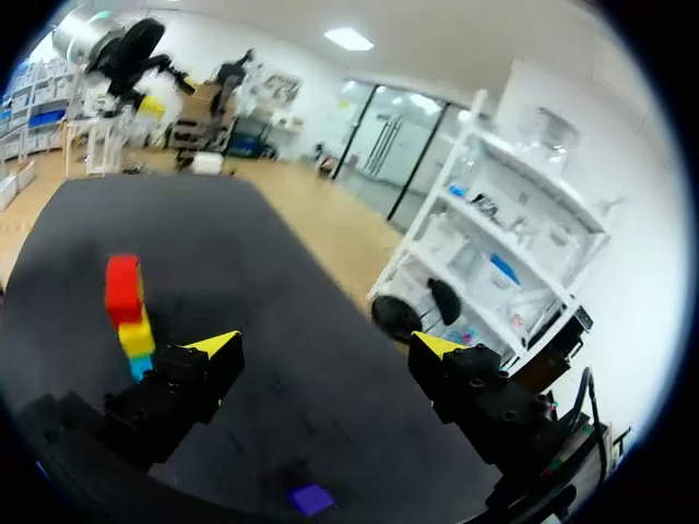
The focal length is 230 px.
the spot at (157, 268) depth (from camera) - 295 millimetres.
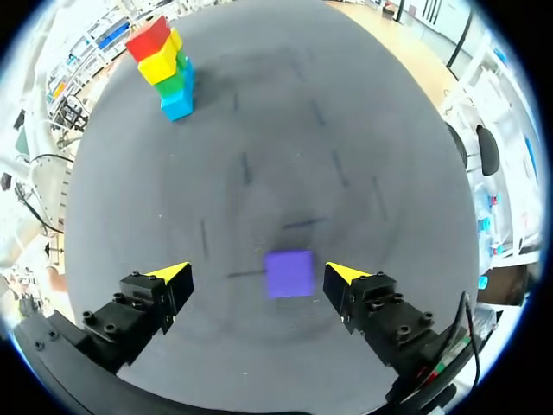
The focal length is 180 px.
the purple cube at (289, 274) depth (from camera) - 110 millimetres.
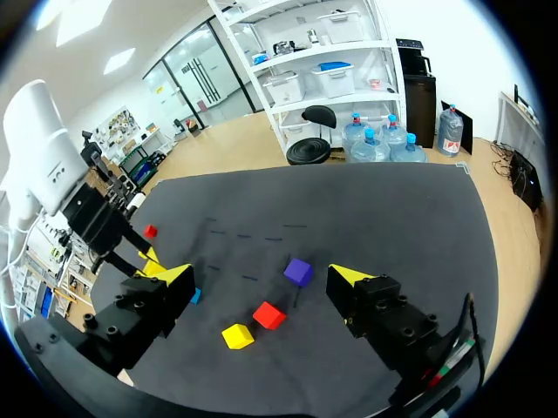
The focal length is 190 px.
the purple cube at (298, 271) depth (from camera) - 248 millimetres.
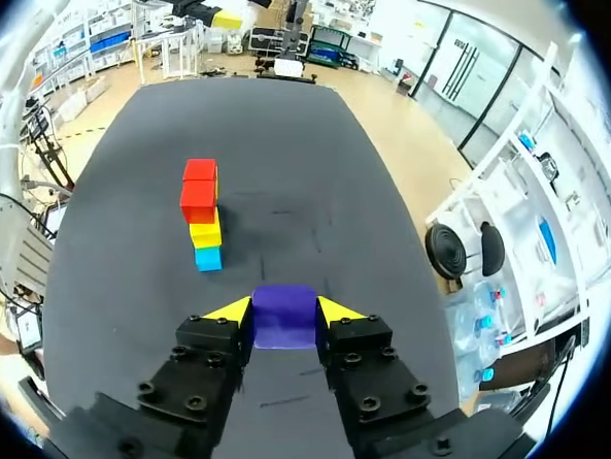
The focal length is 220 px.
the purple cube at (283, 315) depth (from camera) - 105 millimetres.
